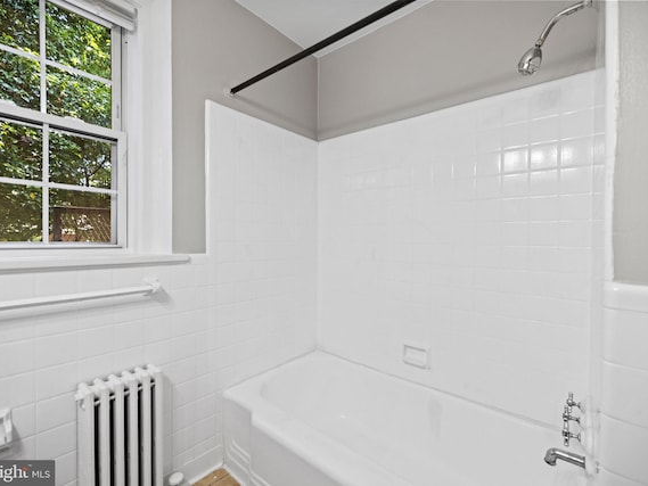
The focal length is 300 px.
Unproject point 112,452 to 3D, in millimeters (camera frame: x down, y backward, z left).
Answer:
(847, -1276, 851)

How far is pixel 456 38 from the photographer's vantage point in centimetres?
156

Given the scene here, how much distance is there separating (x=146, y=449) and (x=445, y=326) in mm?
1483

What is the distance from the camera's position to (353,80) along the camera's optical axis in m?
2.02

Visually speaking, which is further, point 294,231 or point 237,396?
point 294,231

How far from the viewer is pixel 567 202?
1.23 metres

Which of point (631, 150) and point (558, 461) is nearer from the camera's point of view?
point (631, 150)

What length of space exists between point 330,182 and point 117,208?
4.05 feet

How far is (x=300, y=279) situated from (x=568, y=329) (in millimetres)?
1490

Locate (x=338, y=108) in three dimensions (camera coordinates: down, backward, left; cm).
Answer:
(-93, -210, -11)

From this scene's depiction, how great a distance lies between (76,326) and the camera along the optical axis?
1221mm

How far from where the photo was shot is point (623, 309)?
23.3 inches

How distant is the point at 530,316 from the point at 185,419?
172 centimetres

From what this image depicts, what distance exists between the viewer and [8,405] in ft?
3.58

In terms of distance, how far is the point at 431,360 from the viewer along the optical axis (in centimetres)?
166

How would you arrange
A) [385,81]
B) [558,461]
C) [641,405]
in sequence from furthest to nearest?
[385,81] > [558,461] > [641,405]

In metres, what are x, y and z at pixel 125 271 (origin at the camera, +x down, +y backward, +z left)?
(0.12, -1.33, 0.83)

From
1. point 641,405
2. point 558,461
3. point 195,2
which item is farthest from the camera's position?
point 195,2

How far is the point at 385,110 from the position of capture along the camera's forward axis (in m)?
1.85

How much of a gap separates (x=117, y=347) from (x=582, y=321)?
6.40ft

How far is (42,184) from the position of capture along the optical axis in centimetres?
127

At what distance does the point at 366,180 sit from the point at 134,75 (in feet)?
4.29

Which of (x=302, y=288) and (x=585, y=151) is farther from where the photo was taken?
(x=302, y=288)
